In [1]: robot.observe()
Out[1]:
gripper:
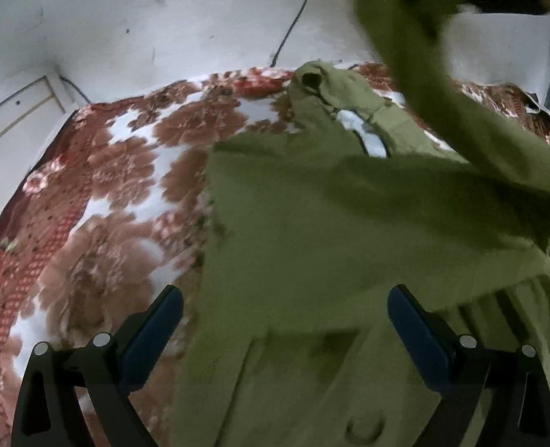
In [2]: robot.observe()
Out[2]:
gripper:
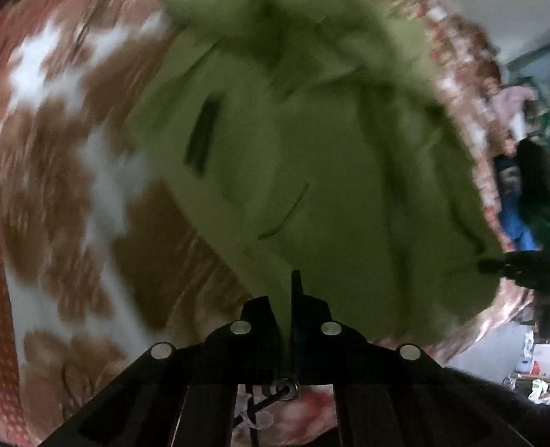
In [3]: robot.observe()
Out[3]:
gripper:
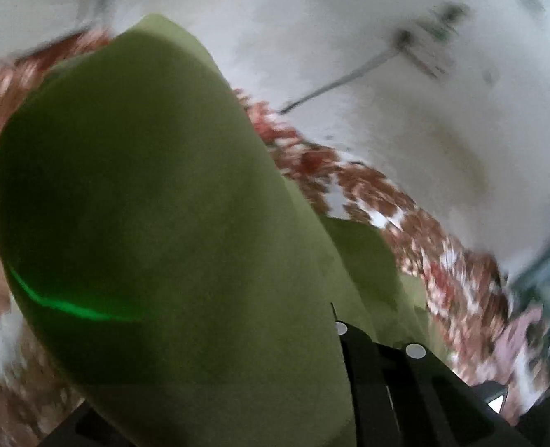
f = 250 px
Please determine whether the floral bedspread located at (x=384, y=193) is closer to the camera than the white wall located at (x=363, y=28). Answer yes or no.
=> no
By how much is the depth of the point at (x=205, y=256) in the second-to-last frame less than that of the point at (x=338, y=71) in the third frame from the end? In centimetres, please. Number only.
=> 25
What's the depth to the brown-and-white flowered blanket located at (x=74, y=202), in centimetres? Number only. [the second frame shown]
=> 18
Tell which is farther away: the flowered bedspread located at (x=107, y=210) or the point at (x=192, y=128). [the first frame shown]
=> point at (x=192, y=128)
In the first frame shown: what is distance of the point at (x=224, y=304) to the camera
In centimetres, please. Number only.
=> 21
